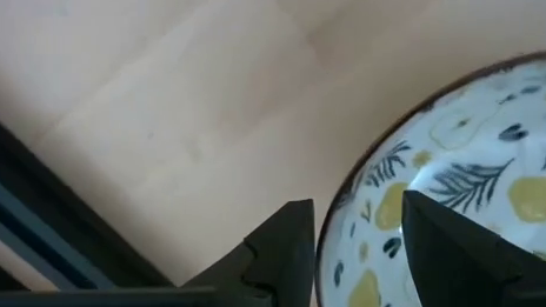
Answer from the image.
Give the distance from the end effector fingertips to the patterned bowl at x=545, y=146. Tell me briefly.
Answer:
Straight-line range from the fingertips to the patterned bowl at x=545, y=146: 0.07 metres.
